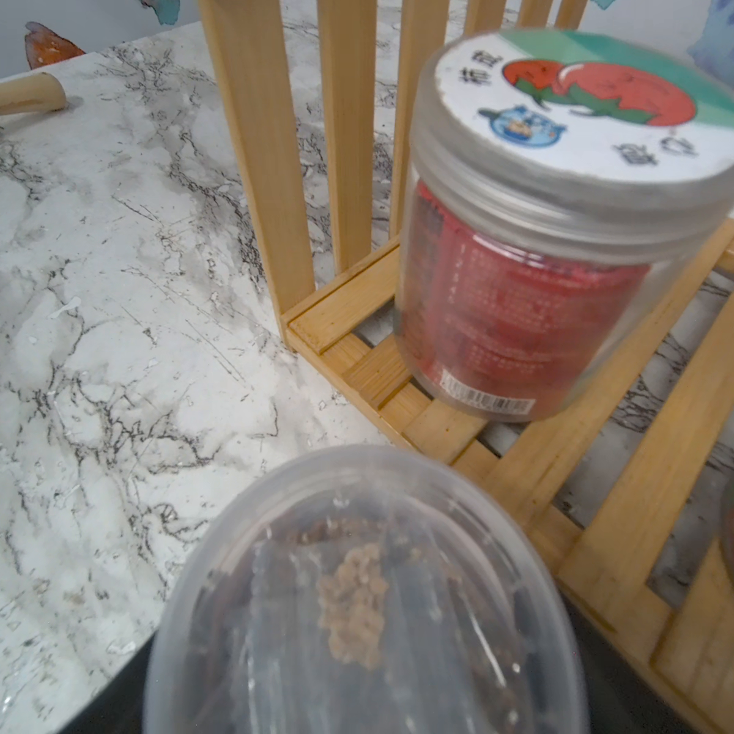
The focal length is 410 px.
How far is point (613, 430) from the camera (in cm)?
16.7
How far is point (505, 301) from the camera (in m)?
0.107
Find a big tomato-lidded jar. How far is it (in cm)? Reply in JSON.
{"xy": [589, 154], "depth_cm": 8.6}
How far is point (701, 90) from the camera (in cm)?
10.4
